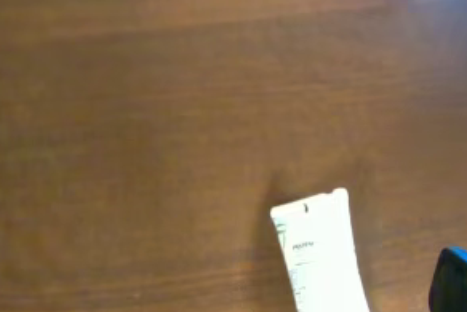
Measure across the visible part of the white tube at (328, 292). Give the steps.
True size ≈ 5.2 cm
Edges: (297, 299), (359, 286)
Size in the image = √((359 − 297)² + (299 − 286)²) = 63 px
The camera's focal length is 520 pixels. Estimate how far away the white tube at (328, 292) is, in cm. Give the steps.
Depth = focal length × true size / size in the image = 520 × 5.2 / 63 = 42.9 cm
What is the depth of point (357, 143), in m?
0.494
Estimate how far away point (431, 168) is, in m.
0.480
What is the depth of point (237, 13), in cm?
55.8
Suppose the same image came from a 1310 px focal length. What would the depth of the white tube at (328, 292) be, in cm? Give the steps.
Depth = focal length × true size / size in the image = 1310 × 5.2 / 63 = 108.1 cm
